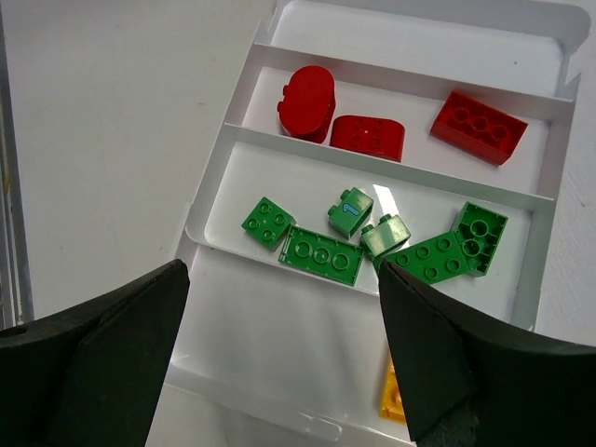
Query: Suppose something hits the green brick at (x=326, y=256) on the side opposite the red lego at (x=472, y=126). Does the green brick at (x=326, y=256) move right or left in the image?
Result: Right
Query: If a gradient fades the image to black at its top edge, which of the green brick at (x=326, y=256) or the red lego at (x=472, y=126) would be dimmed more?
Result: The red lego
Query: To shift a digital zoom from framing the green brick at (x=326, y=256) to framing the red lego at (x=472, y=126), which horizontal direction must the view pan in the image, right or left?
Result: Right
